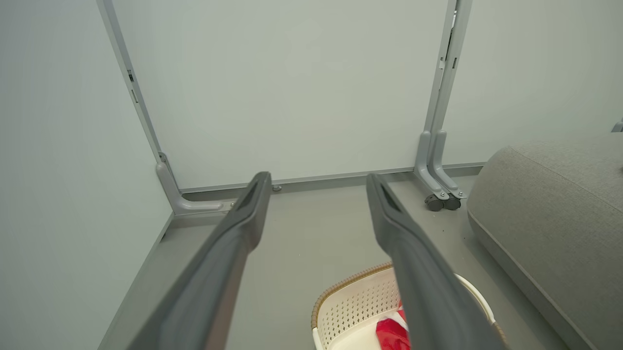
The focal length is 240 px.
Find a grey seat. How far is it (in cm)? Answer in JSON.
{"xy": [546, 200], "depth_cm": 46.4}
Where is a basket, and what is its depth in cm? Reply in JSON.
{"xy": [357, 302], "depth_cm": 49.9}
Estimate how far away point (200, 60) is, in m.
0.683
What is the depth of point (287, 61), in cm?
72.1
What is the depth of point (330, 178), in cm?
95.0
